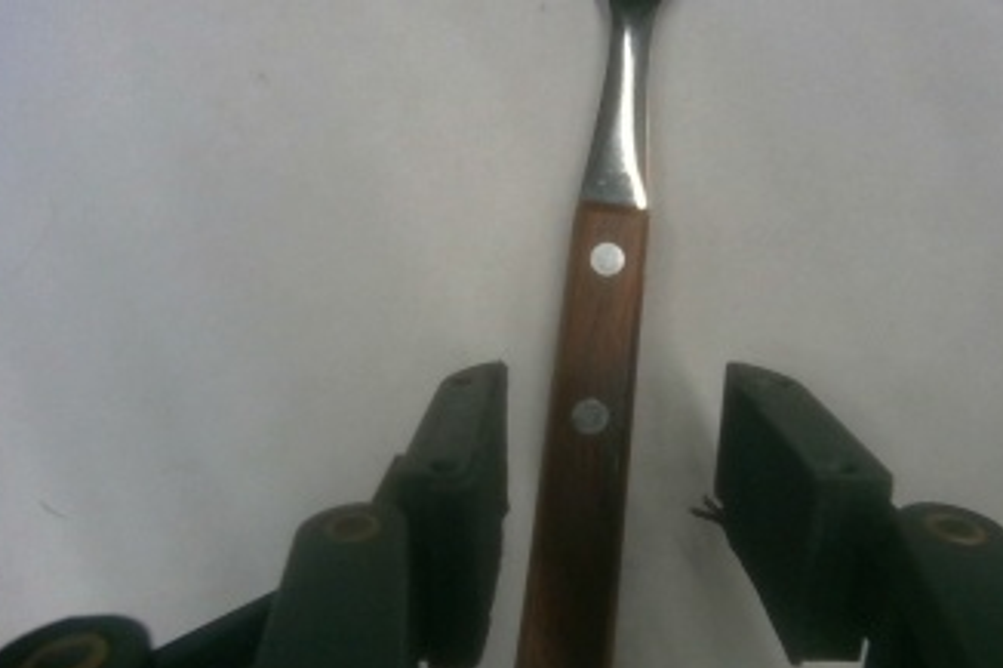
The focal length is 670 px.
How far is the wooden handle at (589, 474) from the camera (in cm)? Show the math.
Actual size ≈ 1.4 cm
Edges: (541, 469), (627, 479)
Size in pixels = √((627 - 541)² + (479 - 469)²) = 87 px
Distance = focal length · actual size / size in pixels = 670 · 1.4 / 87 = 10.8 cm
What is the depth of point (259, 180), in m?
0.128
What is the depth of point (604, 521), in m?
0.110
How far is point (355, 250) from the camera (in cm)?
12.6
